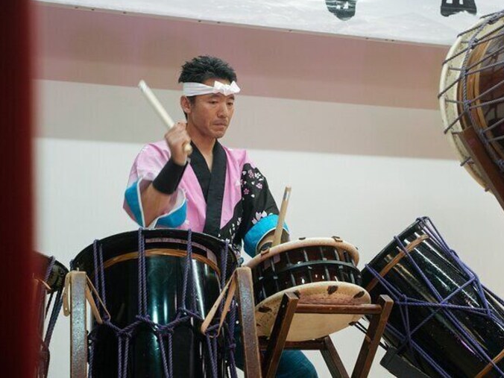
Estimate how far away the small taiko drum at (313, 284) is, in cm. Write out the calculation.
Endpoints: (253, 293), (368, 293)
Real span ~ 29.0 cm
Apparent span = 368 - 253 = 115 px
Focal length ~ 740 px
Distance = focal length * real span / apparent span = 740 * 29.0 / 115 = 186.6 cm
